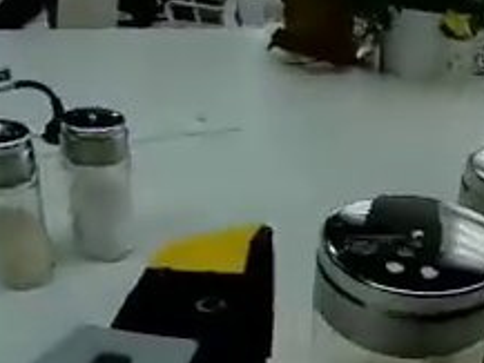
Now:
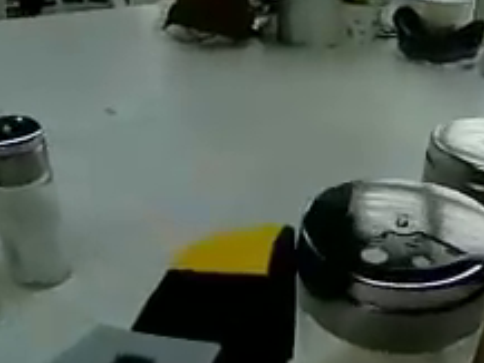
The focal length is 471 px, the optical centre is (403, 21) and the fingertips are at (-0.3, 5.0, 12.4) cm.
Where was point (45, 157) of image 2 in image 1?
[125, 145]
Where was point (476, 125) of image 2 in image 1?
out of view
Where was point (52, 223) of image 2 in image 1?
[121, 208]
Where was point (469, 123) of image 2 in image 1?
out of view
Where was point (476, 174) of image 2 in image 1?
out of view
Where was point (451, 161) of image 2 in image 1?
[481, 184]
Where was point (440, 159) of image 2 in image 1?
[473, 182]
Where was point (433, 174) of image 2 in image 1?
[466, 197]
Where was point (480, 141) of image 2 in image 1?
out of view
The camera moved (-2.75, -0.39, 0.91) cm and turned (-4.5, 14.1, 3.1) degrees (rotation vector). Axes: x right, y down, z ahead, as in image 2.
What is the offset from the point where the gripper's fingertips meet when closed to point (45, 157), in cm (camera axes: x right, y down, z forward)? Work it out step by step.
In image 1: (125, 145)
Lens distortion: too large to triangulate
Depth by eye ~ 18.2 cm
Right of the camera ~ -18.3 cm
Down from the camera ~ 7.0 cm
From the fingertips = (right, down, depth) - fingertips = (-18.3, 7.0, 18.2) - (-0.3, 5.0, 12.4) = (-18.0, 2.0, 5.8) cm
Between the fingers? no
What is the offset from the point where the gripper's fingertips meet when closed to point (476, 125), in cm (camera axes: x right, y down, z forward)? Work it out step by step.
In image 1: out of view, so can't triangulate
Depth by eye ~ 19.1 cm
Right of the camera ~ 3.0 cm
Down from the camera ~ 4.4 cm
From the fingertips = (right, down, depth) - fingertips = (3.0, 4.4, 19.1) - (-0.3, 5.0, 12.4) = (3.3, -0.6, 6.7) cm
Between the fingers? no
